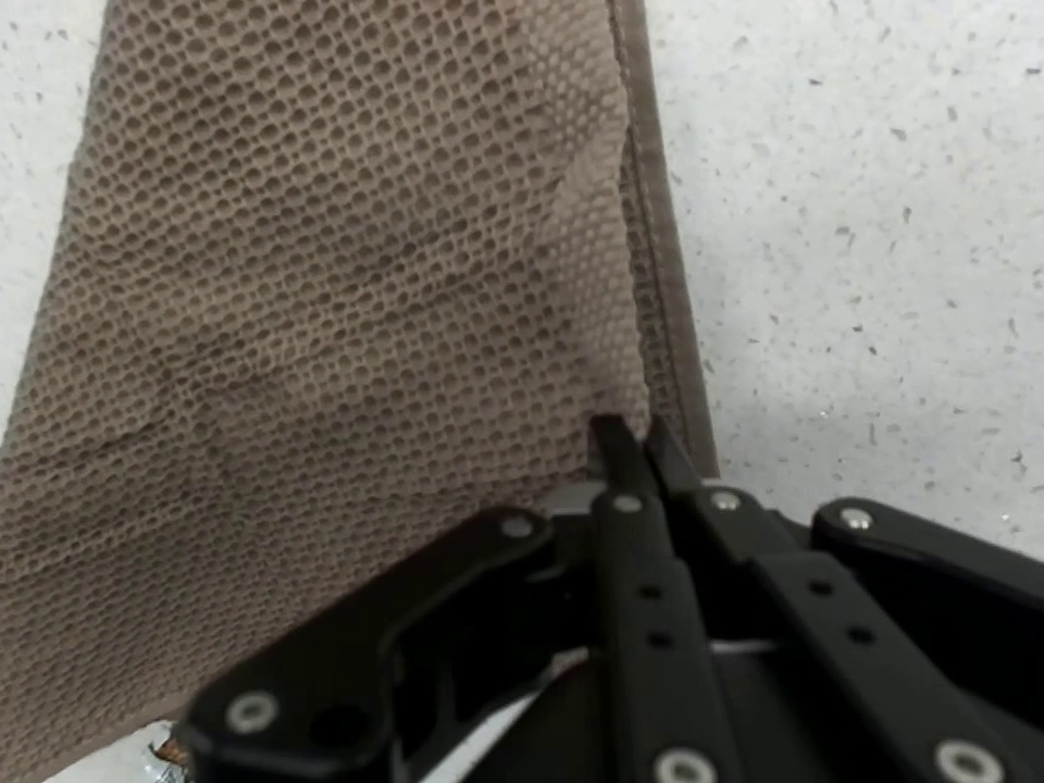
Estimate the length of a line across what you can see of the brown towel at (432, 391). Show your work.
Actual size: about 18.1 cm
Endpoints: (17, 391), (703, 391)
Size in the image = 703 - 17 = 686 px
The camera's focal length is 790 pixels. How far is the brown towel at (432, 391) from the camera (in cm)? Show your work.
Distance from the camera = focal length * actual size / size in the image = 790 * 18.1 / 686 = 20.8 cm
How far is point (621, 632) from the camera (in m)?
0.09
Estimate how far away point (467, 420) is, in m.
0.20
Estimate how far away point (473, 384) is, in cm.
19.6
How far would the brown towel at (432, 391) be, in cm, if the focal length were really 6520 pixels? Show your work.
Distance from the camera = focal length * actual size / size in the image = 6520 * 18.1 / 686 = 172.0 cm
